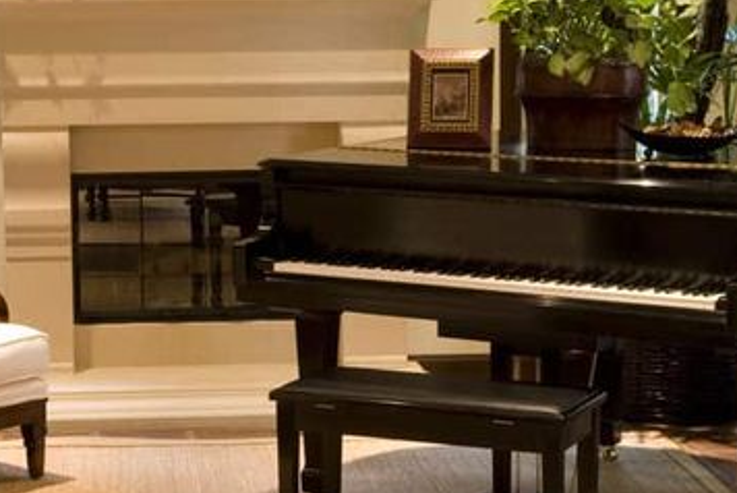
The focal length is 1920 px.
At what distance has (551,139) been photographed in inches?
207

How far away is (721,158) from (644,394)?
1.47 metres

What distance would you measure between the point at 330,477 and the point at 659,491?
3.90 ft

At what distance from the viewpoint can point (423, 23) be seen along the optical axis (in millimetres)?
6928

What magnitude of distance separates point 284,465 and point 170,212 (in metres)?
2.36

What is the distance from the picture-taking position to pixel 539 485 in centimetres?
538

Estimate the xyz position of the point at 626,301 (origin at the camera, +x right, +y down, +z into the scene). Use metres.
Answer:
(0.62, 0.13, 4.66)

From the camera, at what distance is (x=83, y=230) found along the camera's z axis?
706 centimetres

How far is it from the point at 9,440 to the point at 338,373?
1701 mm

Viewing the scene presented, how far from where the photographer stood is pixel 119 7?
6.68m

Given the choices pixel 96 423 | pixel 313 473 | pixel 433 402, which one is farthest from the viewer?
pixel 96 423

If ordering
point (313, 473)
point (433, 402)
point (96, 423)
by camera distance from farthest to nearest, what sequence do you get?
point (96, 423) > point (313, 473) > point (433, 402)

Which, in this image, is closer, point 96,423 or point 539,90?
point 539,90

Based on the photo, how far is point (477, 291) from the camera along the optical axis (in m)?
4.85

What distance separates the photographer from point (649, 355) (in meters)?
6.41

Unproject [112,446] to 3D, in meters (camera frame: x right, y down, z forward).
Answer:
(-0.83, 0.65, 6.23)

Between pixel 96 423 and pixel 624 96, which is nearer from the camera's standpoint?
pixel 624 96

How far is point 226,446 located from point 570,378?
1.46 m

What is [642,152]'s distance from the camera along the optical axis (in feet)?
18.1

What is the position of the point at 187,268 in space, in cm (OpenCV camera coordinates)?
(-67, 8, 714)

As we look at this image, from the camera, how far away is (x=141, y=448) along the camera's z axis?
620 centimetres

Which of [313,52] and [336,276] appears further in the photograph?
[313,52]

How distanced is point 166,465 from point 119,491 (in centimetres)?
34
